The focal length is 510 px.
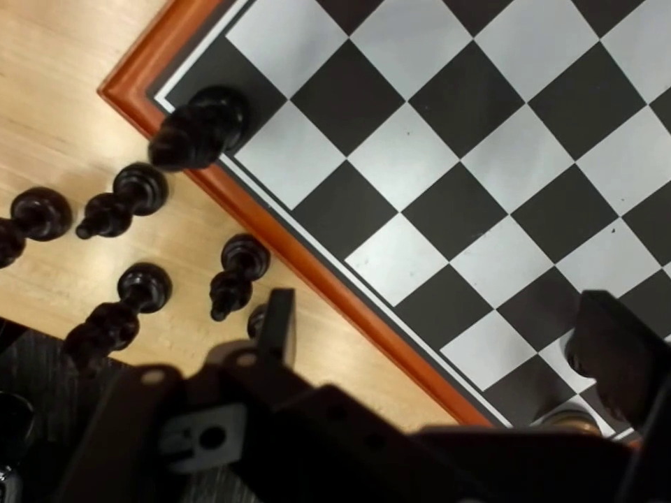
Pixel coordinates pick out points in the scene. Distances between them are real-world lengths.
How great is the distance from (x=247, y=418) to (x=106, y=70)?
22.4 centimetres

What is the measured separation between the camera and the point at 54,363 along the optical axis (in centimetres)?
158.6

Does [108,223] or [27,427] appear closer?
[108,223]

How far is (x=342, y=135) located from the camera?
0.817ft

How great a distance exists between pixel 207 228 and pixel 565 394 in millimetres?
230

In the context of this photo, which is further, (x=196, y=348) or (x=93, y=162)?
(x=196, y=348)

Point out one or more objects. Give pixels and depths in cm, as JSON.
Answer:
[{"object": "table", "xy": [13, 91], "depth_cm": 27.0}, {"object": "chess board", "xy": [384, 342], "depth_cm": 30.0}]

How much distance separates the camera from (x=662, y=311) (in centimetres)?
27.7

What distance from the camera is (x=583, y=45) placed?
0.749ft

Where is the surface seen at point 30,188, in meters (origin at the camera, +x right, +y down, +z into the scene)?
(-0.171, -0.035, 0.291)

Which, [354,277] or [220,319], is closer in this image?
[220,319]

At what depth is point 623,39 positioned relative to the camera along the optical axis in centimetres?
22.6

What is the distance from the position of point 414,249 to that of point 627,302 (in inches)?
4.75

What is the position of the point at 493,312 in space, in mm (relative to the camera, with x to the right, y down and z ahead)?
(87, 34, 282)

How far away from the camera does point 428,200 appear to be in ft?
0.851

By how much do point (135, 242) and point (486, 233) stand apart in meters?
0.197

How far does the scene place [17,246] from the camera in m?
0.254

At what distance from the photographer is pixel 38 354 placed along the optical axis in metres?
1.579
